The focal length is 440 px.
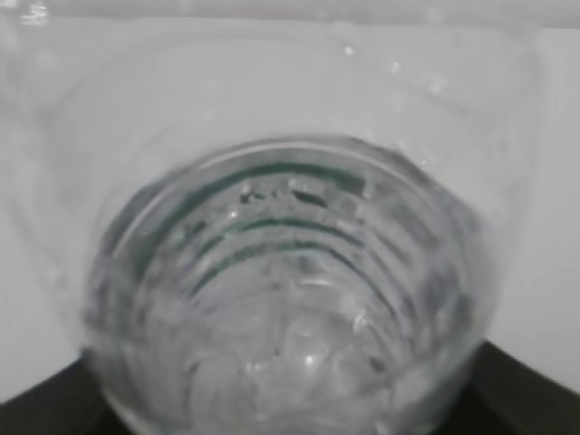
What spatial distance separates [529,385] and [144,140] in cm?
24.9

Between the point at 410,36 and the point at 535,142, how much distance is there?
0.166 meters

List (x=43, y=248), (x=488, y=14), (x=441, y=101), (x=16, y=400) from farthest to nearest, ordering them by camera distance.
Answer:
1. (x=488, y=14)
2. (x=441, y=101)
3. (x=43, y=248)
4. (x=16, y=400)

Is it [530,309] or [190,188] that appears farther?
[190,188]

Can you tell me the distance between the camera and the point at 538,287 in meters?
0.160

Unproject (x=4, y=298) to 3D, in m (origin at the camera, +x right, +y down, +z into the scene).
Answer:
(-0.116, 0.040, 0.182)

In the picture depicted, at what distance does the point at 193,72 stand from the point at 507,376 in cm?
31.8

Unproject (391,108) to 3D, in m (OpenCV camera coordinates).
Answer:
(0.064, -0.059, 0.283)

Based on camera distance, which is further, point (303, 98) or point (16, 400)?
point (303, 98)

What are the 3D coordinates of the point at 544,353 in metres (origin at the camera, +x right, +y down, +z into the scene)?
(0.079, 0.048, 0.141)

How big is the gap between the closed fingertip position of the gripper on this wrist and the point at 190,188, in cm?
12.1

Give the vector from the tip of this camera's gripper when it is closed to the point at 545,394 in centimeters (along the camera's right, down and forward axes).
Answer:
(3.9, 0.4, -5.4)

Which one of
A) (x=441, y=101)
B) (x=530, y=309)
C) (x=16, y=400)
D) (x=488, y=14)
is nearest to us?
(x=16, y=400)

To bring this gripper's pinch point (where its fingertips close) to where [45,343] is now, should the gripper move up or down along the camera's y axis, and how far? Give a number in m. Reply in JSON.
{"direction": "down", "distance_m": 0.027}

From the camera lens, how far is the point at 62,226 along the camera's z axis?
8.60 inches

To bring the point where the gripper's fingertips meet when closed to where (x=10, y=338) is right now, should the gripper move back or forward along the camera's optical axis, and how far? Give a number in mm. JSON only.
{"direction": "forward", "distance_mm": 45}

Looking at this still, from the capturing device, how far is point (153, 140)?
0.895ft

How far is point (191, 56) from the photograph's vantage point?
14.33 inches

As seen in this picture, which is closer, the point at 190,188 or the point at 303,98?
the point at 190,188

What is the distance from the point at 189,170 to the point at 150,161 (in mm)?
29

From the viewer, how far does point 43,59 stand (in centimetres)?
37.4

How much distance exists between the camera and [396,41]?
35.4 cm

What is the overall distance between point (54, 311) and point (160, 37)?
291mm

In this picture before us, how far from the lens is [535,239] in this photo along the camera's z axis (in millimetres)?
178

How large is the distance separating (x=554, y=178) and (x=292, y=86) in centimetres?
17.9

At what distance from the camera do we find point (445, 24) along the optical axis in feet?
1.197

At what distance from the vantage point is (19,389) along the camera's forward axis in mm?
150
